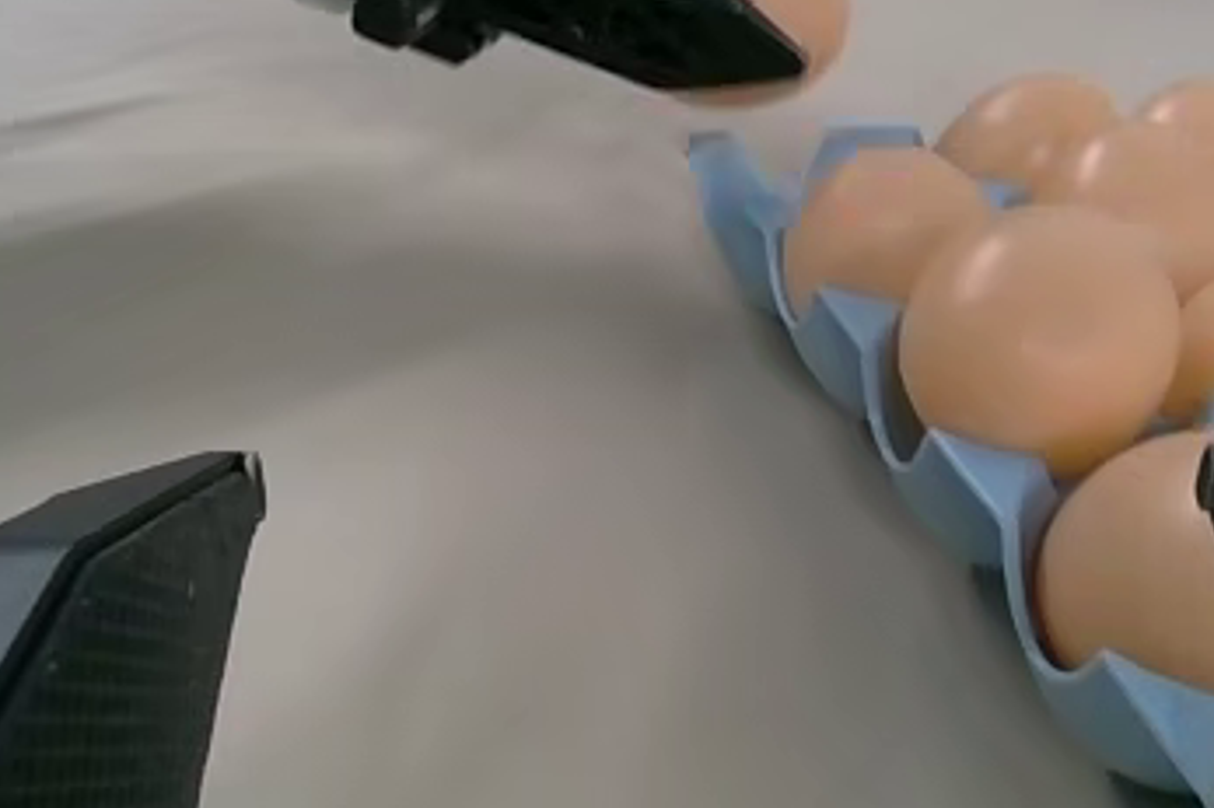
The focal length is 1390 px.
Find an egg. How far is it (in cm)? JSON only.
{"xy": [1044, 316], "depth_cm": 20.5}
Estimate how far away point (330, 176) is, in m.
0.345
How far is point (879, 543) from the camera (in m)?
0.237
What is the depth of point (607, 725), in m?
0.191
